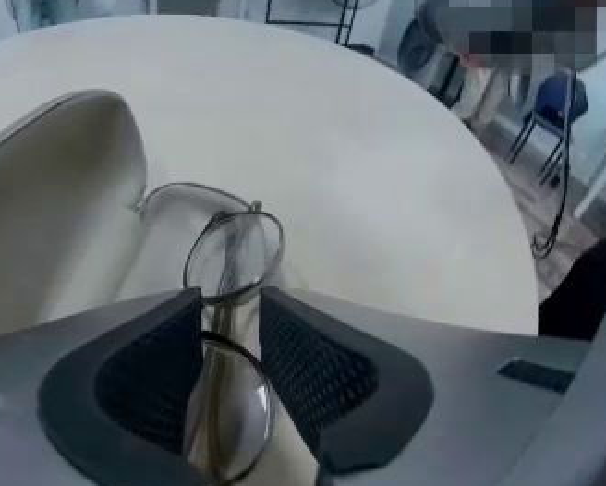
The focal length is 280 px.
[INFO] distance the spot at (339, 115) to the spot at (237, 91) (inches): 5
[INFO] the spot at (333, 52) vs the spot at (202, 130) nearer camera: spot at (202, 130)
[INFO] spatial distance the spot at (318, 143) to the spot at (333, 52) (inches): 14
[INFO] the spot at (237, 91) depth (inches): 13
[INFO] range the spot at (202, 130) to the spot at (420, 239) (inches): 9
[INFO] depth at the spot at (339, 115) (inches): 13
[INFO] the spot at (318, 143) distance from lens (inches): 11
[INFO] camera depth of the spot at (420, 239) (inches): 9
